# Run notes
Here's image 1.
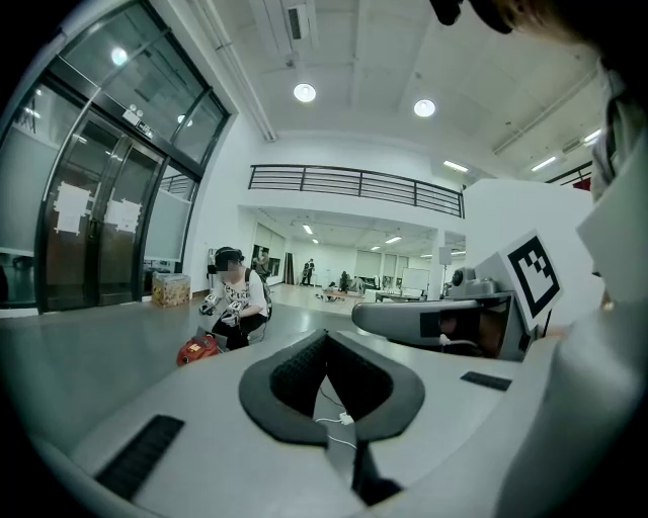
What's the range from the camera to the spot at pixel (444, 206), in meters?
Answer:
3.62
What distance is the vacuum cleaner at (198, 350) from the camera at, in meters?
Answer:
0.72
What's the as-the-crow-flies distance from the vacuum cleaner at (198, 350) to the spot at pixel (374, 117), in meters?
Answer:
5.73
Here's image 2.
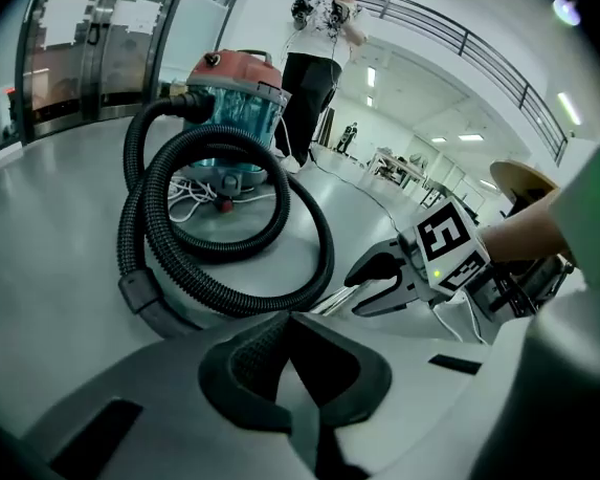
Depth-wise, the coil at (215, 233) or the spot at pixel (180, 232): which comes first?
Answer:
spot at pixel (180, 232)
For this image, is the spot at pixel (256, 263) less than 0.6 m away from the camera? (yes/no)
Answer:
Yes
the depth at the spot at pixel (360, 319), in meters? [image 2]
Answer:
0.35
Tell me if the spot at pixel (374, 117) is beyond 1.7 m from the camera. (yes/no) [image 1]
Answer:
Yes
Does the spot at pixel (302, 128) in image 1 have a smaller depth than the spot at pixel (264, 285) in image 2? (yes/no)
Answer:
No
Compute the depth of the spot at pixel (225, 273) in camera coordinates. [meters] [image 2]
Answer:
0.31
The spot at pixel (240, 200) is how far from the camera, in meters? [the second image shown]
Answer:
0.48
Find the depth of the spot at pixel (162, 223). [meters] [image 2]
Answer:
0.15
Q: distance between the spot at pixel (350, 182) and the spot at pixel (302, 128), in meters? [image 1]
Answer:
2.35
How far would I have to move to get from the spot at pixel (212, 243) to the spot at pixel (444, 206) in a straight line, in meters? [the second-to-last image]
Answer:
6.21
